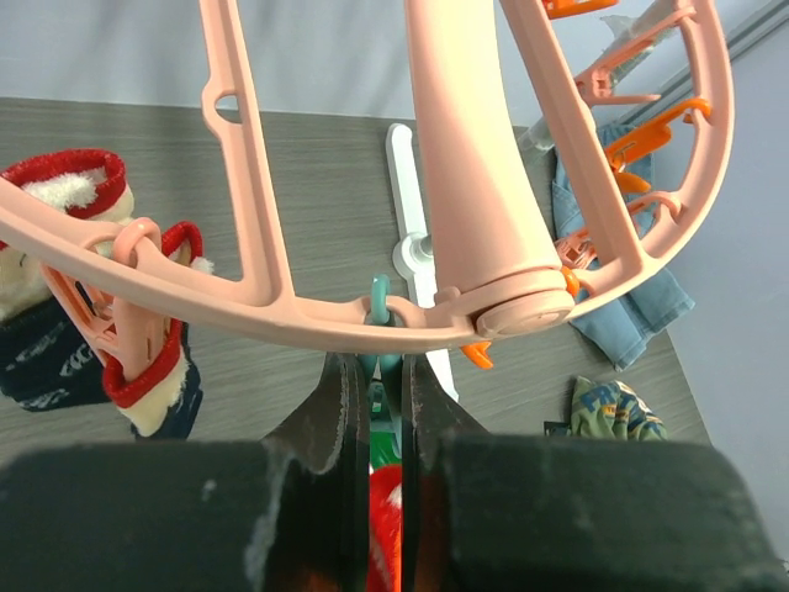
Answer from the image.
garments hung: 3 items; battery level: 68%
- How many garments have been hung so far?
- So far, 3 items have been hung.
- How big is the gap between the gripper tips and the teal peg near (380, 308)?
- The teal peg near (380, 308) lies roughly 3.0 cm from the fingertips.
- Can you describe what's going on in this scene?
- A gripper with dark fingers is up against a peach-coloured plastic hanging rack with some orange parts. Below it is a grey wood-look floor, with knitted, red-trimmed items on the left and blue and camouflage-patterned fabric on the right. Pale, plain surfaces border the floor at the back and on the right.
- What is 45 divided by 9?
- It's 5.
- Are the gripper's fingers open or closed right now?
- The gripper looks closed, with its dark fingers brought together at the tips.
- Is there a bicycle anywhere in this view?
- No, there is no bicycle in view.
